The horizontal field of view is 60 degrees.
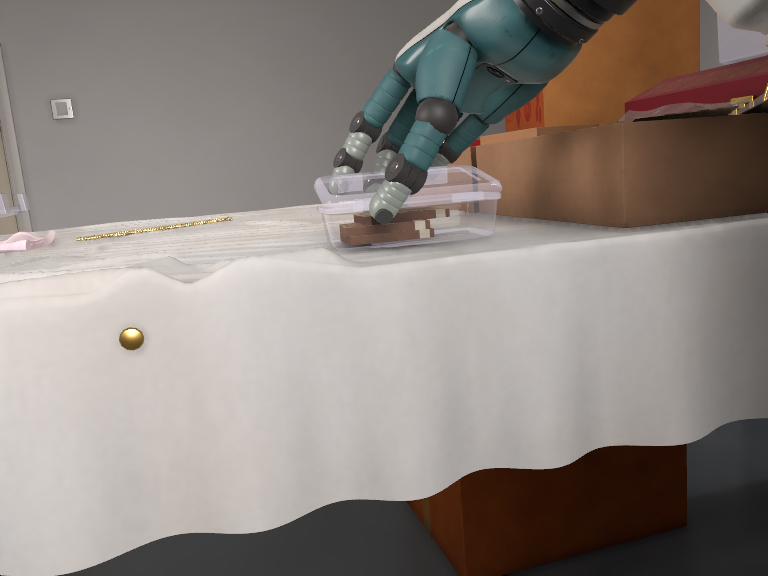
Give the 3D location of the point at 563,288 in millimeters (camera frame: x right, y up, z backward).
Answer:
(89, 0, -328)

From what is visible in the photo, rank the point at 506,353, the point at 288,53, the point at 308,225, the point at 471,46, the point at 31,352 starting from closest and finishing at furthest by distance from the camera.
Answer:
the point at 31,352 < the point at 506,353 < the point at 471,46 < the point at 308,225 < the point at 288,53

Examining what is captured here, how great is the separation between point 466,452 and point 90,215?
3.040 metres

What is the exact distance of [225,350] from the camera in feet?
0.936

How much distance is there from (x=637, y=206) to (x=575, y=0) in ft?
0.413

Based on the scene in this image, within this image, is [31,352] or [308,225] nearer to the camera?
[31,352]

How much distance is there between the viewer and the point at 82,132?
2.952m

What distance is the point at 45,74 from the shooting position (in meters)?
2.880

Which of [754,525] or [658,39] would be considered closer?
[658,39]

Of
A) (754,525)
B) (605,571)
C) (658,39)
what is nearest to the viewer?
(658,39)

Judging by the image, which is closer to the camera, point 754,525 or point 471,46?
point 471,46

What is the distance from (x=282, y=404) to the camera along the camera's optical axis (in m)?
0.295

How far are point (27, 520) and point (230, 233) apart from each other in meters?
0.345

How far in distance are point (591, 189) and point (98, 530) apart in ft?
1.075

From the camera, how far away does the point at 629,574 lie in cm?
128.4

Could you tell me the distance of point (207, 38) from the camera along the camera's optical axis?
303.6 centimetres

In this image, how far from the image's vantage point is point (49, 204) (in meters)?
2.958

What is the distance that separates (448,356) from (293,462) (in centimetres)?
8.7

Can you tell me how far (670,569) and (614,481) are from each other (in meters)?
0.187

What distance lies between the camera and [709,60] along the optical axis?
9.094 ft

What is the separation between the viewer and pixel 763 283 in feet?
1.195

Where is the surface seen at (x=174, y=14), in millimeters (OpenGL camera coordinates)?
(-944, 1232, -2984)

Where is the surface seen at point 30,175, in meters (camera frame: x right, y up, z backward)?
(-1.559, 0.496, -2.921)
